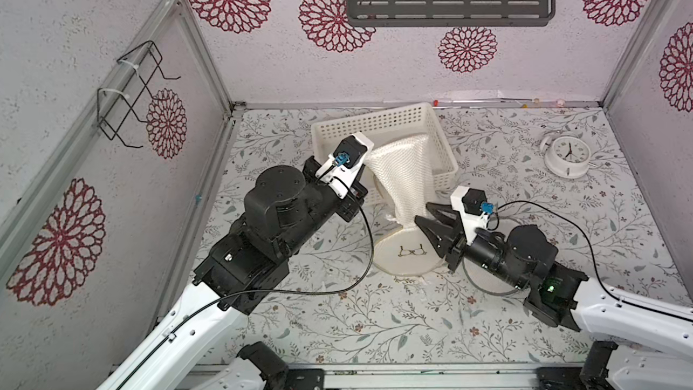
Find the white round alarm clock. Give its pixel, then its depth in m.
(567, 157), 1.058 m
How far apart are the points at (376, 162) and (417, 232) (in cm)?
18.0
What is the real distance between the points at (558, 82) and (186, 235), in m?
1.134
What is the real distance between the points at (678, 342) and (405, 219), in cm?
40.0
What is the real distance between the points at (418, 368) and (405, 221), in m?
0.316
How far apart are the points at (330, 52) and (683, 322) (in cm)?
97.4
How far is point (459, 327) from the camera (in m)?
0.833
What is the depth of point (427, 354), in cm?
79.7
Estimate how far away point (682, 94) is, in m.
0.962
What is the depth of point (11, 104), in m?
0.580
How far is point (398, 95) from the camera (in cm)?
125.8
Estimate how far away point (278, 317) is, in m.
0.846
